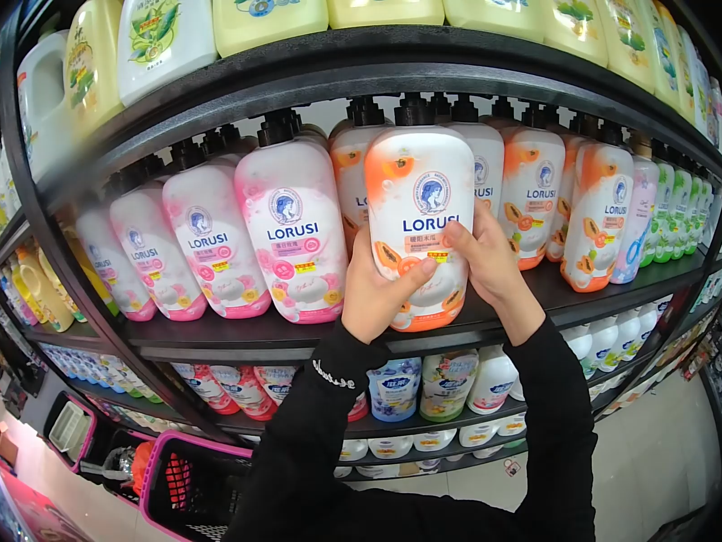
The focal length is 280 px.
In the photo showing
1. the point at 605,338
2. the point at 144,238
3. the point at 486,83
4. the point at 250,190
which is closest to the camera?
the point at 486,83

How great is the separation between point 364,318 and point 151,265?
0.30 m

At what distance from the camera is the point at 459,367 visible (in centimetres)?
41.5

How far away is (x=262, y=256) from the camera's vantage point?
0.29 metres

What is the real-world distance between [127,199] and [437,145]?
0.35 metres

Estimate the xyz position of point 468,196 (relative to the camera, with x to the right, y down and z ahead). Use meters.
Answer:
(0.098, -0.068, 0.233)

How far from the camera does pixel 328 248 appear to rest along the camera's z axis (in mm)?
293

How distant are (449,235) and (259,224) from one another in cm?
18.6

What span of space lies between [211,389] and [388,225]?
53.2cm

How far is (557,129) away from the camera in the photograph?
0.28 metres

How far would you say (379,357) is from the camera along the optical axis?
313 mm

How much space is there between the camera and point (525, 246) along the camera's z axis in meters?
0.36

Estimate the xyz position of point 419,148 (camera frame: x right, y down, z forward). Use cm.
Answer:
(4.8, -9.8, 20.6)

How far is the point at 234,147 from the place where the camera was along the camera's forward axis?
1.061 ft

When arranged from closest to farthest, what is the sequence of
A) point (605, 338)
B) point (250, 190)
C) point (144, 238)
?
point (250, 190) < point (144, 238) < point (605, 338)

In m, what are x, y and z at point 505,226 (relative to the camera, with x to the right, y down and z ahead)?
(0.203, -0.063, 0.348)

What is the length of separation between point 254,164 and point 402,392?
442mm

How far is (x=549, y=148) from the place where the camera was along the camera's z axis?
283 millimetres

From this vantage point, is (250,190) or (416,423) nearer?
(250,190)

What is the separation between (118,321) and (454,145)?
1.964 ft

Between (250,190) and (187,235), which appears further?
(187,235)

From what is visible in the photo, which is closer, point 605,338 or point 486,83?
point 486,83

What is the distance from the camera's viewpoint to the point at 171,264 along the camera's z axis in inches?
12.36
